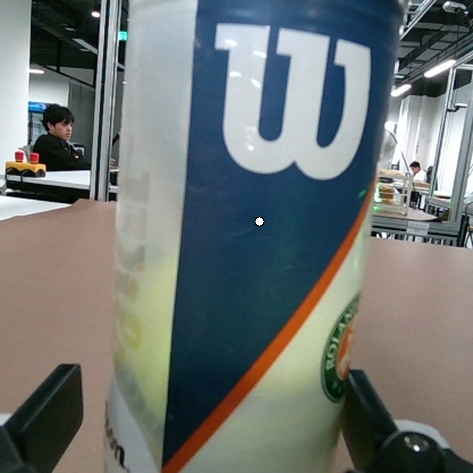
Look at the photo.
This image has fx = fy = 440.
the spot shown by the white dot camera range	4 in.
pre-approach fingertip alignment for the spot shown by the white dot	Right by 1 in, then up by 3 in.
